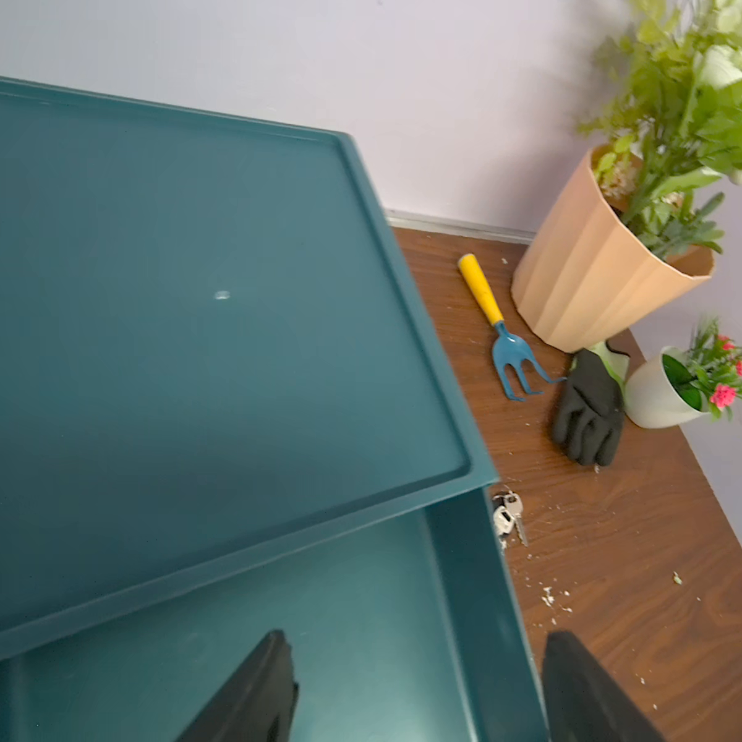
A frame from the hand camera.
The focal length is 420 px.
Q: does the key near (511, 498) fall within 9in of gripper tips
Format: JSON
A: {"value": false}
